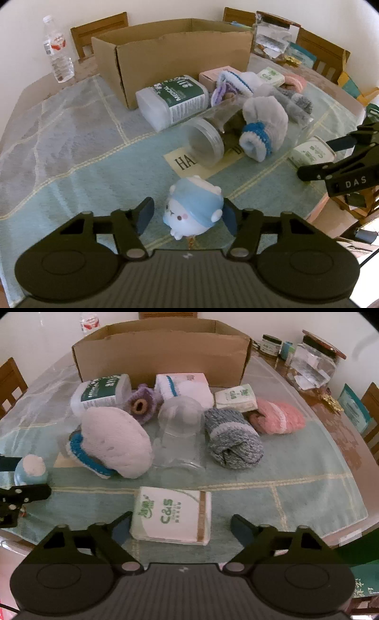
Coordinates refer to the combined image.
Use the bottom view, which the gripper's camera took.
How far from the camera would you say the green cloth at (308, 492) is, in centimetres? 16.7 cm.
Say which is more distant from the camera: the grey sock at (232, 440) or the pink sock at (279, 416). The pink sock.
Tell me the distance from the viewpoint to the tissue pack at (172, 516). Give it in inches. 5.0 in.
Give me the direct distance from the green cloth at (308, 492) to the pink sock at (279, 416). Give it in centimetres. 10.0 cm.
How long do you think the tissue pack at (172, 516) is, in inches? 2.3 in.
